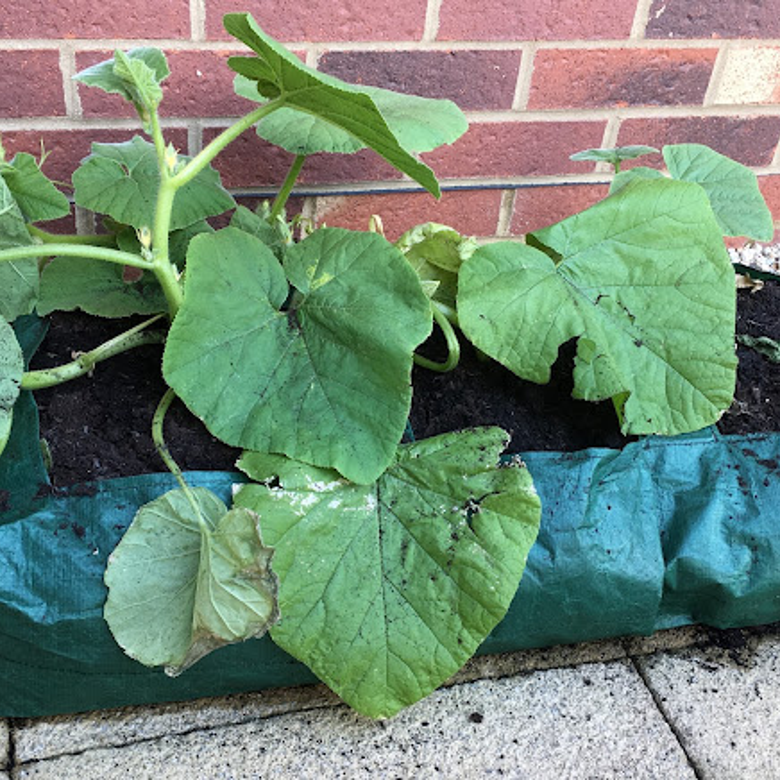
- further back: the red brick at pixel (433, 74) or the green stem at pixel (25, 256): red brick
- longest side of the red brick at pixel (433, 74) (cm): 22
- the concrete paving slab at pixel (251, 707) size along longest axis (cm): 55
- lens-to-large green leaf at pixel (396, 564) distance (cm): 127
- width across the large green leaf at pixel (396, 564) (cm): 26
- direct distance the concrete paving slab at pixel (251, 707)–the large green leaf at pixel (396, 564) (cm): 21
